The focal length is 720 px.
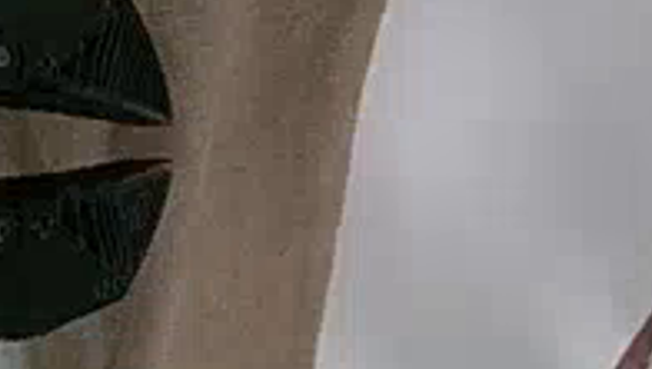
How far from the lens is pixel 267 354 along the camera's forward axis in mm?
449

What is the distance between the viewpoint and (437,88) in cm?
37.9

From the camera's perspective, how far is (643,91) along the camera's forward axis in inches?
18.14

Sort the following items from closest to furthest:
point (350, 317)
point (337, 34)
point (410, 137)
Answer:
1. point (337, 34)
2. point (410, 137)
3. point (350, 317)

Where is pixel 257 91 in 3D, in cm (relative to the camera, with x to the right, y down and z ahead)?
(-2.9, -4.2, 32.6)

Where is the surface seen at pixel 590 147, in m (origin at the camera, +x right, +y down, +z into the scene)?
(0.183, -0.025, 0.479)

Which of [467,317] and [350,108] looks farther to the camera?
[467,317]

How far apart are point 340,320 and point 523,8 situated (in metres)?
0.245

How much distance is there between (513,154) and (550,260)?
15.6 centimetres

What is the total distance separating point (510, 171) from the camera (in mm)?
460

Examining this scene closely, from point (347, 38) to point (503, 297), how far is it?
12.92 inches

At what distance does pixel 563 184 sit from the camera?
0.499 meters

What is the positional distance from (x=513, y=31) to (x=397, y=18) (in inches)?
2.95

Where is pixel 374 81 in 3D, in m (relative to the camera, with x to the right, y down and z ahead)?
(0.025, -0.051, 0.357)

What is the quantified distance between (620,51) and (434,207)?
15.1 centimetres

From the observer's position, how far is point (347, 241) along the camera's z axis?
43.7 cm

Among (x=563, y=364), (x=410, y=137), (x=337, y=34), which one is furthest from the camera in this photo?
(x=563, y=364)

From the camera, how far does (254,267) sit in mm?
400

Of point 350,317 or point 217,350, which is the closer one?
point 217,350

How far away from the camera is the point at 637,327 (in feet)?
2.413

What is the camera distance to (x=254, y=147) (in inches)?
13.67

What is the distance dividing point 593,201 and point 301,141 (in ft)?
0.929

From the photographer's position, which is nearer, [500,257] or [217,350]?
[217,350]
